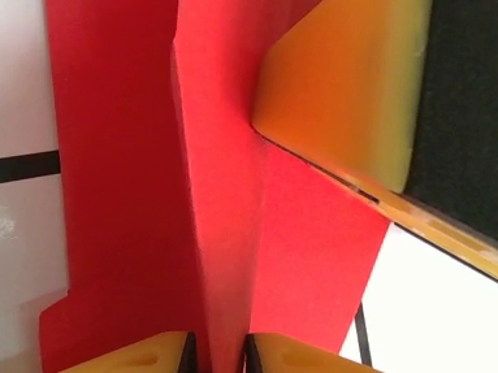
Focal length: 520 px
The axial distance from the jaws to the red paper at [121, 112] is 22 millimeters.
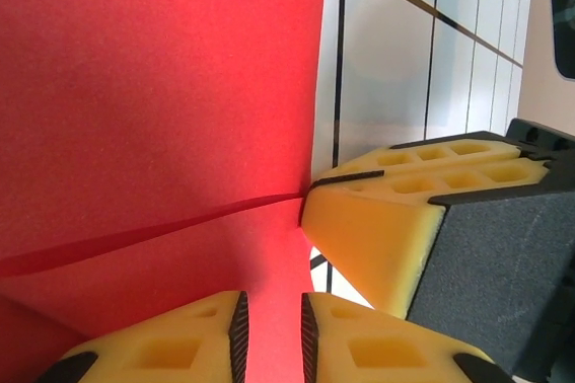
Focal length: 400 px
The axial distance from the jaws to the red sheet at [139, 70] is 6 millimeters.
